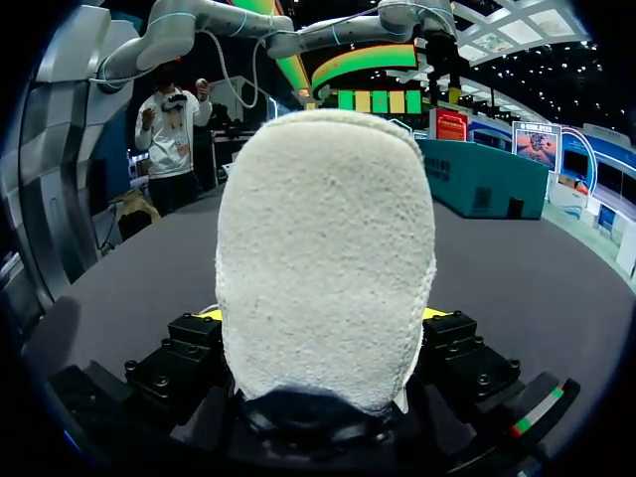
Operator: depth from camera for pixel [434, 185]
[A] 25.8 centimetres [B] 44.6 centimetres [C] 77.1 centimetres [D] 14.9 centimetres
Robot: [B]
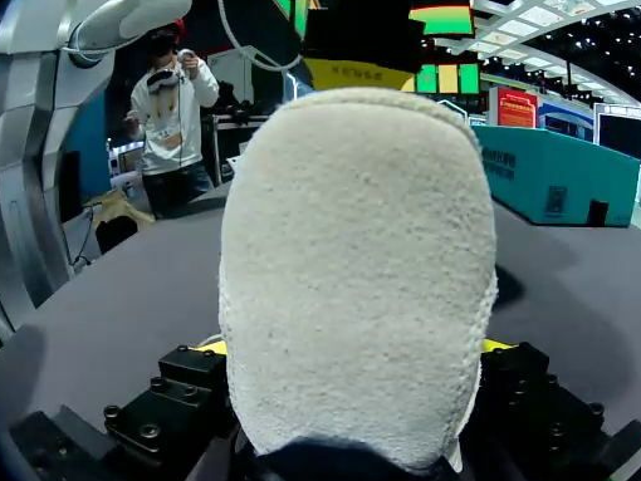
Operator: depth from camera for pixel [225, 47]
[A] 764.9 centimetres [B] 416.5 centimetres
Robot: [B]
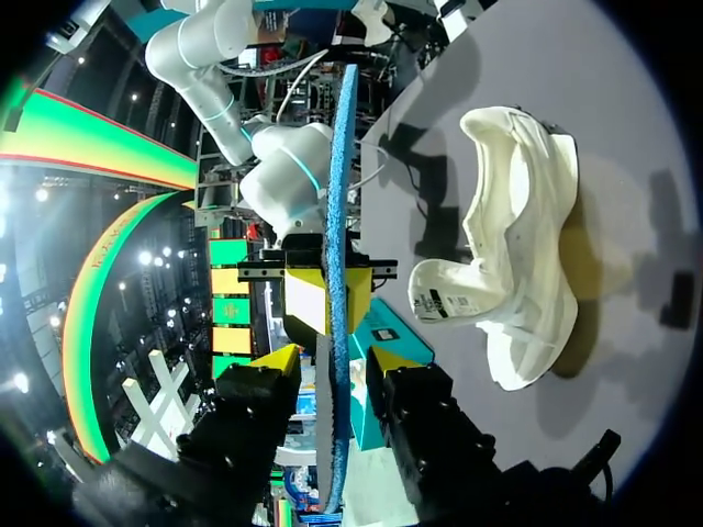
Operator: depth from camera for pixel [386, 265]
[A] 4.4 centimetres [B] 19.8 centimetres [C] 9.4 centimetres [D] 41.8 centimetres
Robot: [B]
